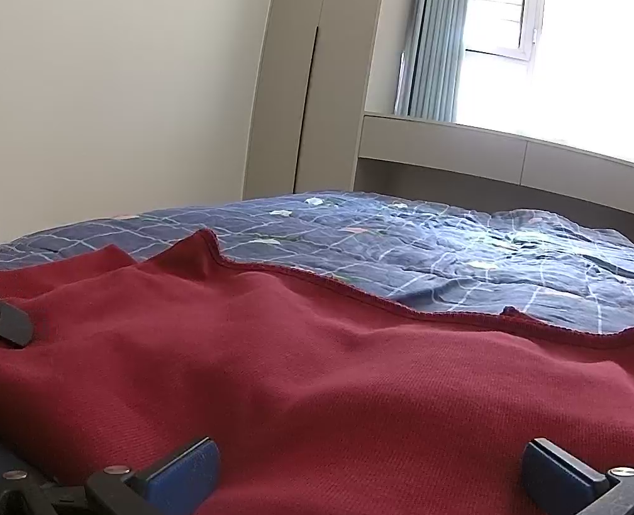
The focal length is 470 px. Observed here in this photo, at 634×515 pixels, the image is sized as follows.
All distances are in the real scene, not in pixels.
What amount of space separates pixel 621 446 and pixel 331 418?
0.102 meters

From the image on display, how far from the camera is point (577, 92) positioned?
2.094m

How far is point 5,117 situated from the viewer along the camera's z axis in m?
1.072

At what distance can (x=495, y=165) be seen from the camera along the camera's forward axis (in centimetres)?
178.8

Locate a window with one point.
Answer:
(585, 25)

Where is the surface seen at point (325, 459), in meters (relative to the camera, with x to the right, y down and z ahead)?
(0.002, 0.065, 0.142)

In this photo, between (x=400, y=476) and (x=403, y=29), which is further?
(x=403, y=29)

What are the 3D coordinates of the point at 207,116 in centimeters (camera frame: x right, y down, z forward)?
(-46.2, -60.1, 188.7)

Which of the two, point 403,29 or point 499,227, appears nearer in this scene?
point 499,227

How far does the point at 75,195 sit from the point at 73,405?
1.409m

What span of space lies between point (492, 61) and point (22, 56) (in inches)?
85.94

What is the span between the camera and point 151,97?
1574mm

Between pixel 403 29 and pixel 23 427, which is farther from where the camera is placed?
pixel 403 29

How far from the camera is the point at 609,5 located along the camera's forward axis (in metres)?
1.955

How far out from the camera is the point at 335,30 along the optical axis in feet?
6.424

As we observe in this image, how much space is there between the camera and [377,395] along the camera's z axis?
16.3 centimetres

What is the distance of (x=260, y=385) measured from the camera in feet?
0.561

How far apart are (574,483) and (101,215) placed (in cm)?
160.9
